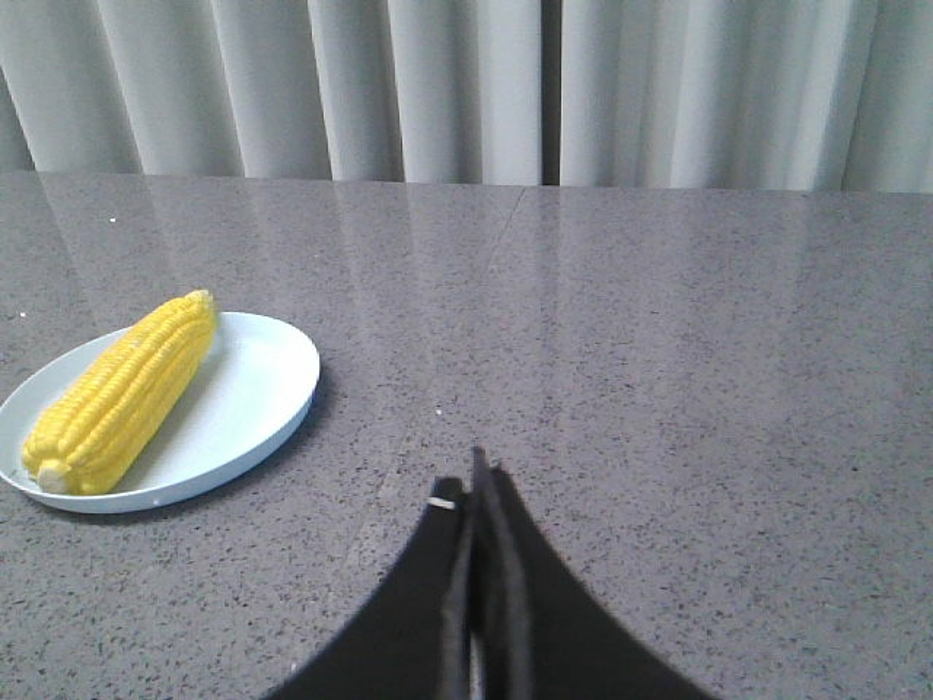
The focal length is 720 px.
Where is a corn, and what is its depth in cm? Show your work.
Pixel: (92, 433)
Opposite edges: (95, 360), (159, 424)
Span in the image = √((159 − 95)² + (424 − 360)²) = 91 px
True span ≈ 4.9 cm
Depth = focal length × true span ÷ span in the image = 720 × 4.9 ÷ 91 = 38.8 cm
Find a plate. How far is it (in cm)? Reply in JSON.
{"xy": [244, 401], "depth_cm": 44.2}
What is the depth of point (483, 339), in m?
0.497
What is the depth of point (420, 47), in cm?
72.7
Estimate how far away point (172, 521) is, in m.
0.363
